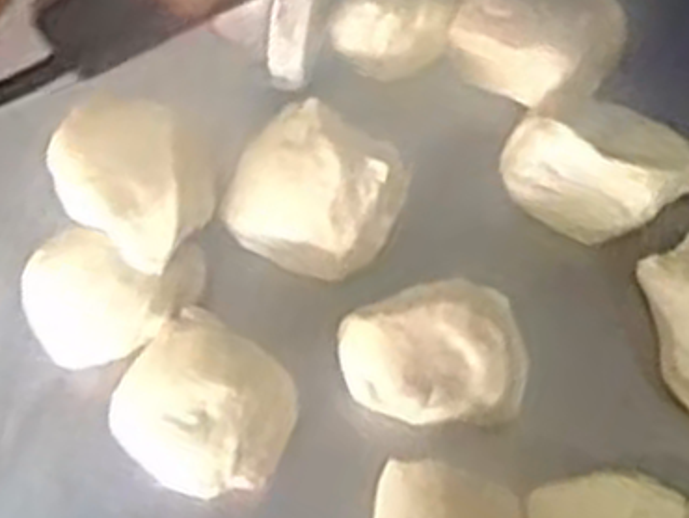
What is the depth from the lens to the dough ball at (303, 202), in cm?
59.8
